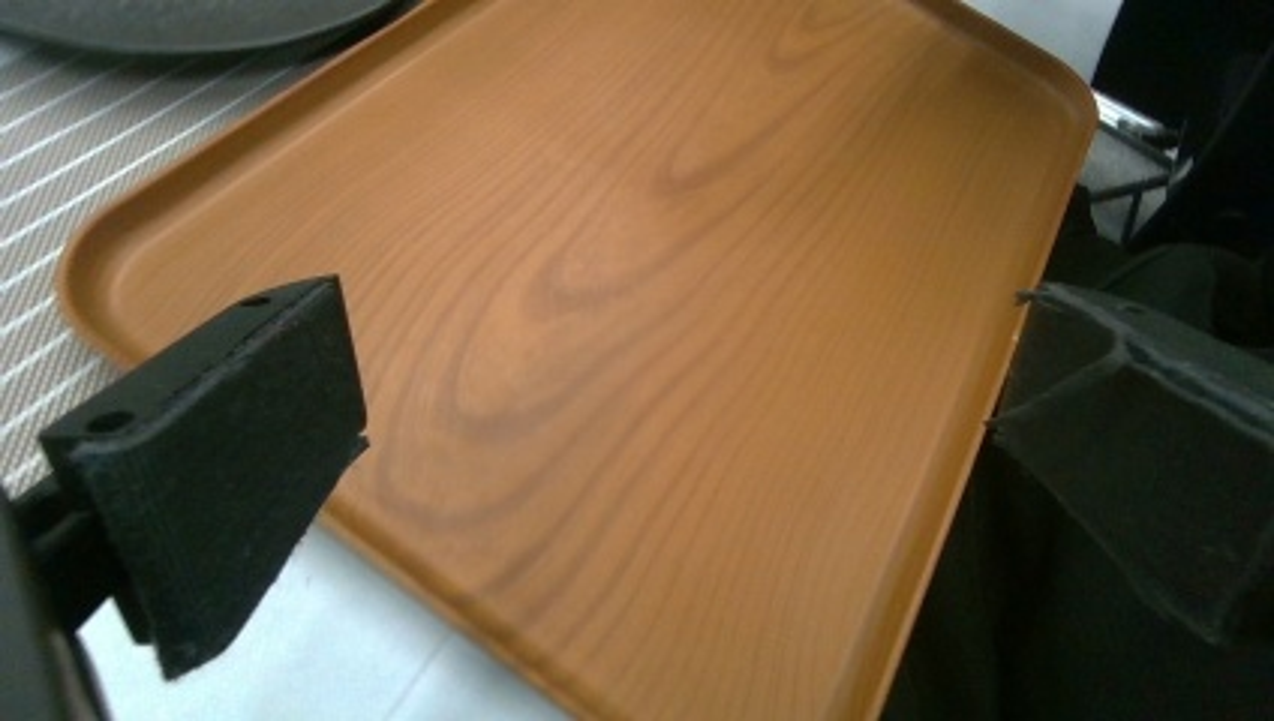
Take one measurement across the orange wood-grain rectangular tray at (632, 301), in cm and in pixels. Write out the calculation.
Physical span ≈ 27.8 cm
Edge pixels: (203, 150), (978, 438)
Apparent span = √((978 − 203)² + (438 − 150)²) = 827 px
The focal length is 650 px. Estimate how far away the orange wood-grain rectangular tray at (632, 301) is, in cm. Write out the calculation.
Distance from the camera = focal length × physical span / apparent span = 650 × 27.8 / 827 = 21.9 cm
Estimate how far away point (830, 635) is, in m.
0.19
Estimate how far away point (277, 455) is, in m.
0.07
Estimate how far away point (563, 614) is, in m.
0.18
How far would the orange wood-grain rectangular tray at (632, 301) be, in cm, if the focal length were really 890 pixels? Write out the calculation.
Distance from the camera = focal length × physical span / apparent span = 890 × 27.8 / 827 = 29.9 cm
